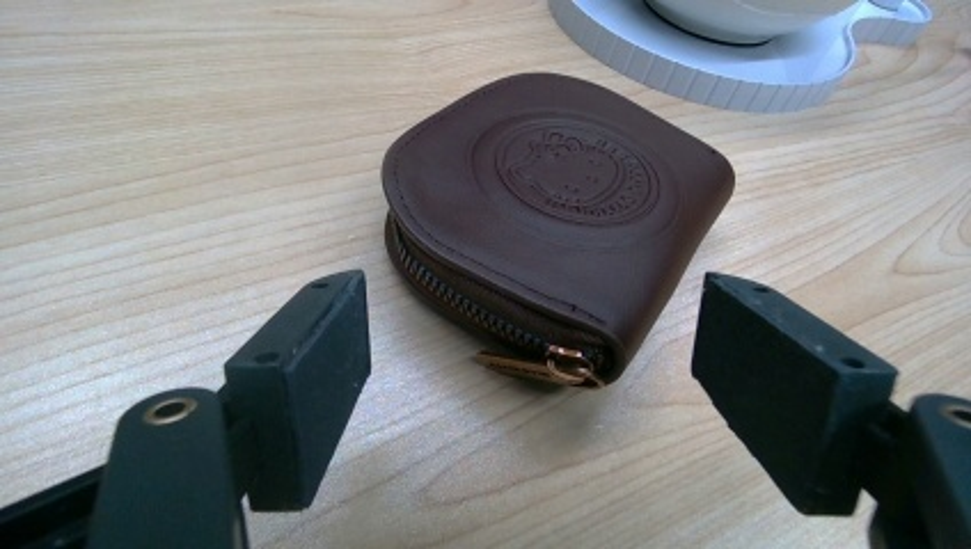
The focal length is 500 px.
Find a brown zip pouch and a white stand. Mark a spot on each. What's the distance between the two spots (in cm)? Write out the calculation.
Brown zip pouch: at (557, 195), depth ≈ 13.8 cm
White stand: at (777, 76), depth ≈ 23.6 cm
Difference in the image plane ≈ 14.0 cm
Depth difference = 23.6 - 13.8 = 9.8 cm
Total distance = sqrt(difference in the image plane^2 + depth difference^2) = sqrt(14.0^2 + 9.8^2) = 17.1 cm
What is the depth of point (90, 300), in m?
0.130
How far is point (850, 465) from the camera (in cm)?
6.7
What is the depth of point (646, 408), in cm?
13.6
